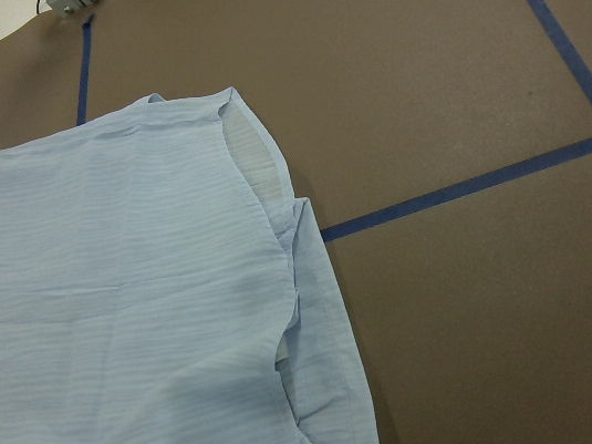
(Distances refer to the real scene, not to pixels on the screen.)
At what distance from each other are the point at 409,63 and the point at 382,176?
9.8cm

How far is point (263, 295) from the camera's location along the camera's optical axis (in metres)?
0.335

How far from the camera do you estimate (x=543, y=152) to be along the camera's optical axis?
310 millimetres

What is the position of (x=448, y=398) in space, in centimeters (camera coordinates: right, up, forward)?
(8.1, -9.3, 26.8)

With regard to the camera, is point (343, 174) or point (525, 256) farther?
point (343, 174)

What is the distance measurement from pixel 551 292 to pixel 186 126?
30.9cm

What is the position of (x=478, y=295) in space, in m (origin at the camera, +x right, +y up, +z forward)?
(0.103, -0.041, 0.286)

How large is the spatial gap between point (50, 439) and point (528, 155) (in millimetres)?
360

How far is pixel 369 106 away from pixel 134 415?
0.259m

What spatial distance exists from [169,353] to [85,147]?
0.758ft

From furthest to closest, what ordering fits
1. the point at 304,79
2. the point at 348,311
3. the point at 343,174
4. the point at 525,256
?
the point at 304,79
the point at 343,174
the point at 348,311
the point at 525,256

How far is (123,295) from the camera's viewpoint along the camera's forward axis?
379 mm

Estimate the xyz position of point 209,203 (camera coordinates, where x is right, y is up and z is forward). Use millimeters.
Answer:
(-65, 14, 389)

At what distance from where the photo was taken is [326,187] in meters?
0.357

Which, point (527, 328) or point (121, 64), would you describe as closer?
point (527, 328)

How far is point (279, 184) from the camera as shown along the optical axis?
373mm

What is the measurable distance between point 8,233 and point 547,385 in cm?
43.9

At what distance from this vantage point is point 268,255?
13.62 inches

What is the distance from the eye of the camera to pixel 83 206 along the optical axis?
439 millimetres

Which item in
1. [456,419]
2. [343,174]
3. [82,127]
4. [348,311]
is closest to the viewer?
[456,419]

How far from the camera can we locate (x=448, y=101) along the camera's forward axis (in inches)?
13.87

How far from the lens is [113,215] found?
1.382 feet

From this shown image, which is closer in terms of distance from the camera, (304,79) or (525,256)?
(525,256)
